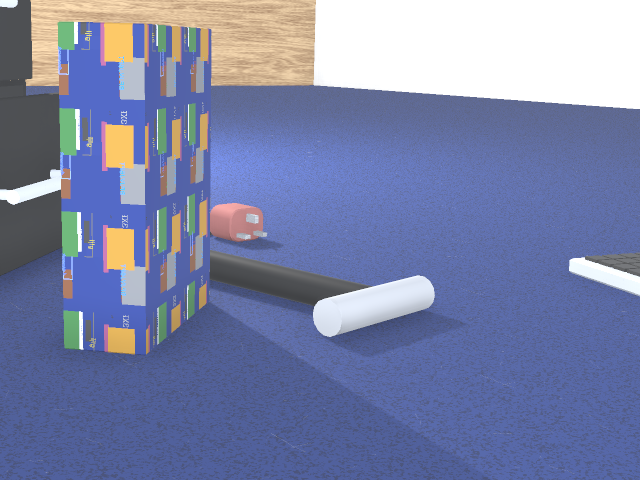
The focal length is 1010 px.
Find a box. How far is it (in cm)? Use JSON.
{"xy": [133, 181], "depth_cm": 62.8}
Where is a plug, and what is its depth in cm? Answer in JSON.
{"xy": [236, 222], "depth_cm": 102.4}
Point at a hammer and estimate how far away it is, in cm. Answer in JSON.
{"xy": [316, 287], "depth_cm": 76.5}
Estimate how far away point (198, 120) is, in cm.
73.1
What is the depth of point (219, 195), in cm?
134.3
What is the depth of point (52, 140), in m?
0.909
